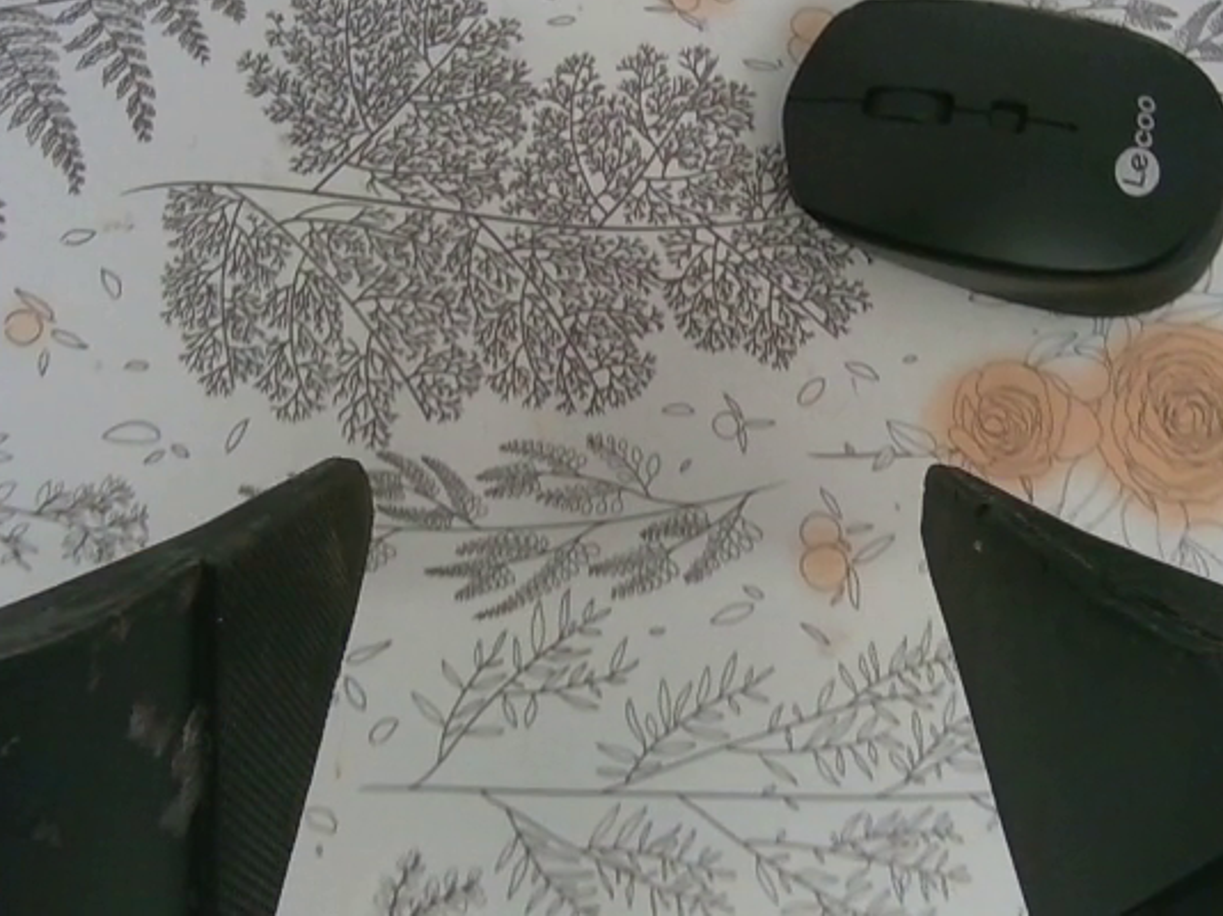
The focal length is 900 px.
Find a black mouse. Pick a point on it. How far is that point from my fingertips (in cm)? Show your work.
Where the fingertips would meet: pixel (641, 481), depth ~ 14.9 cm
Black mouse: pixel (1038, 159), depth ~ 17.5 cm
Forward = object depth - fingertip depth = 17.5 - 14.9 = 2.6 cm
Right of the fingertips ~ 7.8 cm
Down from the fingertips ~ -6.0 cm
Distance = sqrt(forward**2 + right**2 + down**2) = sqrt(2.6**2 + 7.8**2 + (-6.0)**2) = 10.2 cm
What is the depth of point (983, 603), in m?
0.126
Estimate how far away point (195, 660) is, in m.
0.086
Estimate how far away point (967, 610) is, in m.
0.131
